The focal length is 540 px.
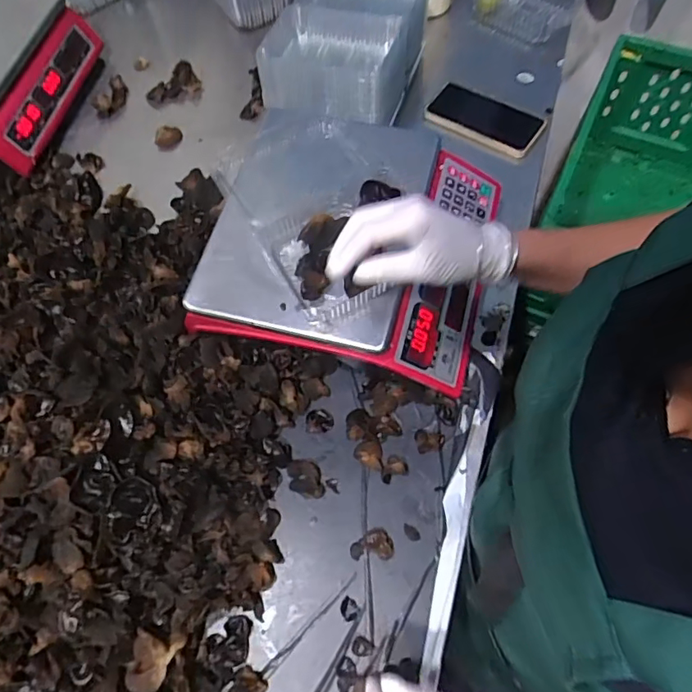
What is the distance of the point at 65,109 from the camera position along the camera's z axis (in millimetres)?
834

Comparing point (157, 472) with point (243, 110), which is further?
point (243, 110)

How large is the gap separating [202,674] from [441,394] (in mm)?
361

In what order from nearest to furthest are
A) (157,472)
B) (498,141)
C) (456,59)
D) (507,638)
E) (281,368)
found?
1. (507,638)
2. (157,472)
3. (281,368)
4. (498,141)
5. (456,59)

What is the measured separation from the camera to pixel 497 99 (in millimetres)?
812

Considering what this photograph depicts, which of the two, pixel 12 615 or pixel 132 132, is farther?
pixel 132 132

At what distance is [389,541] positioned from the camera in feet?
1.784

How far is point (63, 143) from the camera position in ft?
2.729

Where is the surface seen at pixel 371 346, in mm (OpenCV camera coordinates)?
(26, 0, 535)

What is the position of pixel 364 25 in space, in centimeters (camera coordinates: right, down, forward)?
(2.5, -43.5, 72.8)

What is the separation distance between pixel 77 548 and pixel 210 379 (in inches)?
8.03

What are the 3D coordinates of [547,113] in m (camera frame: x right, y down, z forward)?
(0.293, -0.339, 0.783)

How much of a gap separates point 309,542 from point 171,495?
148 millimetres

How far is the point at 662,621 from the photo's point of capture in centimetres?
22.7

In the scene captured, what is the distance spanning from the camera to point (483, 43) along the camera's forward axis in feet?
2.836

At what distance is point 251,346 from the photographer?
63.5 centimetres

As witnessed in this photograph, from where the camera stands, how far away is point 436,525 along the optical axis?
0.554 metres

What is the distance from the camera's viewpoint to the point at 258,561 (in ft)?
1.729

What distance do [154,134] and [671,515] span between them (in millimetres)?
827

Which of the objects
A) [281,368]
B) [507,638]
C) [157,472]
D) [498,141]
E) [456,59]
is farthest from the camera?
[456,59]

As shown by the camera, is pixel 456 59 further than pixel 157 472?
Yes

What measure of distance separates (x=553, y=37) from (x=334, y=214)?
540mm

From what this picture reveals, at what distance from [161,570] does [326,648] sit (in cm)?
17.4
